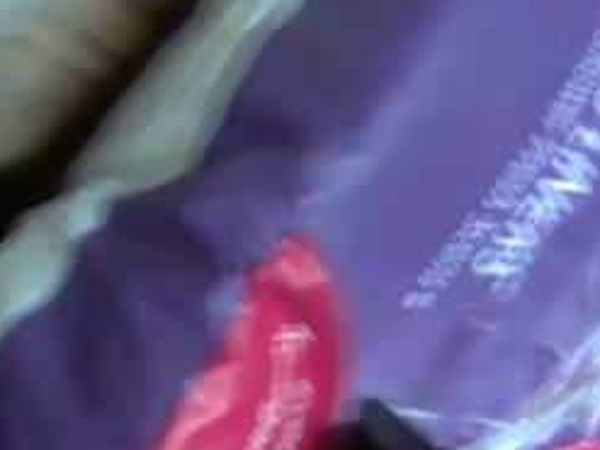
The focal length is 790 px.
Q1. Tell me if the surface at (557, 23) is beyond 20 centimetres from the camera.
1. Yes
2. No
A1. 2

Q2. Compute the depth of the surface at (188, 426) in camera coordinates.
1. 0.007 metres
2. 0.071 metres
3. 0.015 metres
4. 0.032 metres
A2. 2

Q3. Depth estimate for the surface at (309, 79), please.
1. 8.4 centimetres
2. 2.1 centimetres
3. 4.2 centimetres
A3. 1

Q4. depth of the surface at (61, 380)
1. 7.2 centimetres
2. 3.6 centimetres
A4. 1

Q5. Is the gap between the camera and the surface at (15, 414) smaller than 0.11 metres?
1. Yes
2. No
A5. 1

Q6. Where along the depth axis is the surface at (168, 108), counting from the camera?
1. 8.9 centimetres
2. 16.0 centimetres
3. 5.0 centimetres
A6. 1

